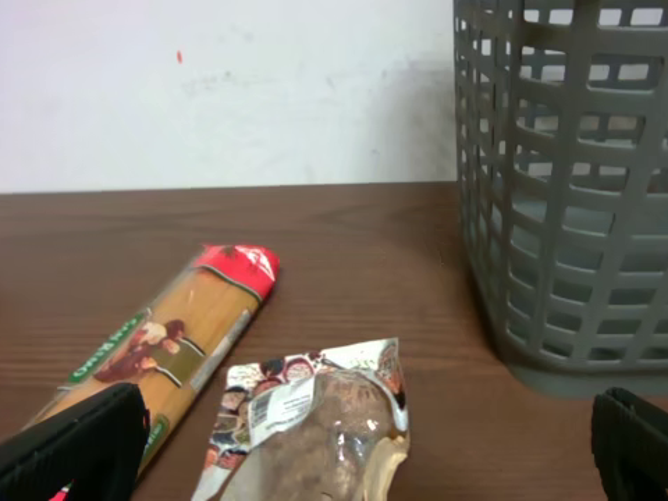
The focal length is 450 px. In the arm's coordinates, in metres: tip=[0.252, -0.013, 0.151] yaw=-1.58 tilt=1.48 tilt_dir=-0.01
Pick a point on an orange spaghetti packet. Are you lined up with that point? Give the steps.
Orange spaghetti packet: at (167, 350)
Where the gripper would land, going straight down: below the picture
Error right in the picture ≈ -0.135 m
Error up in the picture ≈ 0.158 m
Picture right, in the arm's axes = (cos(yaw), sin(yaw)) = (cos(-1.58), sin(-1.58)) = (-0.009, -1.000)
Picture up, in the arm's axes = (-sin(yaw), cos(yaw)) = (1.000, -0.009)
Move = error right × picture right + error up × picture up = -0.135 × (-0.009, -1.000) + 0.158 × (1.000, -0.009) = (0.159, 0.134) m
Target = tip + move = (0.252, -0.013) + (0.159, 0.134) = (0.411, 0.121) m
Length of the move = √(0.159² + 0.134²) = 0.208 m
Lined up (within 0.02 m)? 0.208 ≥ 0.02, so no
